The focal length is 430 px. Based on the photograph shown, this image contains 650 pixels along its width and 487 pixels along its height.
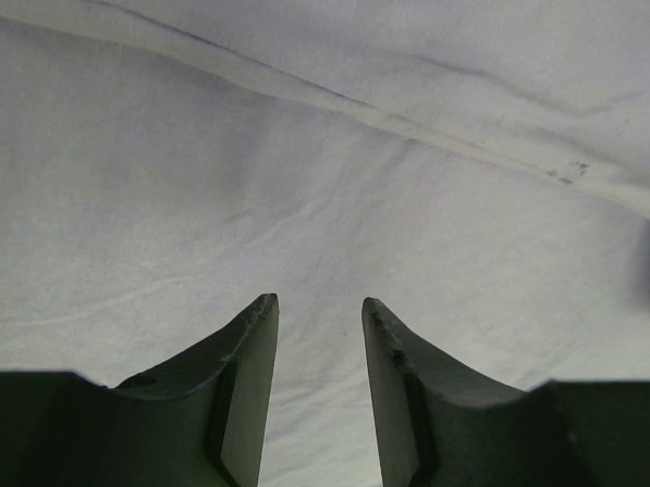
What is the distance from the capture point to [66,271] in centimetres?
16.8

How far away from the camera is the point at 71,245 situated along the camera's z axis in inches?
6.46

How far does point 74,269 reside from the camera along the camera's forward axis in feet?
0.553

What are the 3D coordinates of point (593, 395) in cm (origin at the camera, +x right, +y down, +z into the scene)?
(2.1, 1.2, 3.2)

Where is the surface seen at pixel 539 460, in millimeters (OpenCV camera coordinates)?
(17, 17, 32)

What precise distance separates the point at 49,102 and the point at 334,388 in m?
0.201

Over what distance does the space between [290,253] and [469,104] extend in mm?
109

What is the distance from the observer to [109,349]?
19.0 cm

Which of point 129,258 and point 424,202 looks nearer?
point 129,258

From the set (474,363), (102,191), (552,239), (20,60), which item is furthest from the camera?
(474,363)

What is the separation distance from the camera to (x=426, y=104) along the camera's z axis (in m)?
0.190

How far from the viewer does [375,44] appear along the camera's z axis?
170 millimetres

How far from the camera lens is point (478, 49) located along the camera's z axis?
0.610 ft

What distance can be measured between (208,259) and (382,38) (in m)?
0.117

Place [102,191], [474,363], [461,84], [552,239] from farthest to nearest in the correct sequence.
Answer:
[474,363] > [552,239] > [461,84] > [102,191]

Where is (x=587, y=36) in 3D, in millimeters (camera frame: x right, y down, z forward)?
(126, -99, 203)

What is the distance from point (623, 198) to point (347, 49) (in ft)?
0.693

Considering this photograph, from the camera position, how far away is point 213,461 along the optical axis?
0.070 metres

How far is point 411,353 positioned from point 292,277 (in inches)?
4.78

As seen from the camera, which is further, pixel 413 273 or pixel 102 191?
pixel 413 273

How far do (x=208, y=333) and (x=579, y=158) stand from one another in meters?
0.222

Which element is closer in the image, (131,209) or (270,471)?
(131,209)

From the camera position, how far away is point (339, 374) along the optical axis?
250mm
